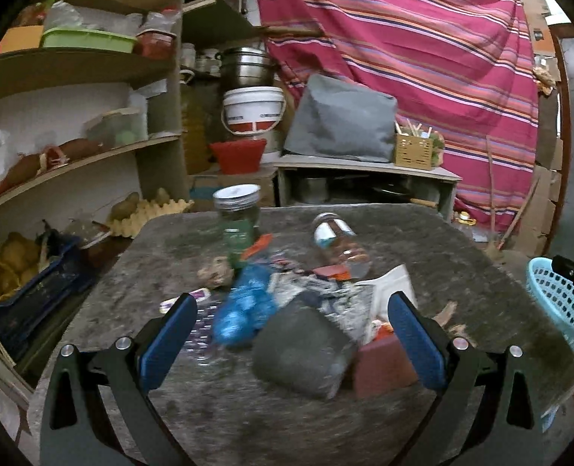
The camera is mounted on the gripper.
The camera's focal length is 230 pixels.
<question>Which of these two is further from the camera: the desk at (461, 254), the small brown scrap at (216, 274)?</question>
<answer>the desk</answer>
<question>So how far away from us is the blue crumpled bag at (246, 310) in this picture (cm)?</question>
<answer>20.9 centimetres</answer>
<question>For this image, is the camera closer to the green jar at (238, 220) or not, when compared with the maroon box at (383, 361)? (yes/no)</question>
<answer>no</answer>
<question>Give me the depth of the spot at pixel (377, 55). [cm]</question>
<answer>88.0 centimetres</answer>
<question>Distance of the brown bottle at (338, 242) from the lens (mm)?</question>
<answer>326 millimetres</answer>
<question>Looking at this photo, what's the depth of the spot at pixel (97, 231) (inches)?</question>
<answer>19.9 inches</answer>
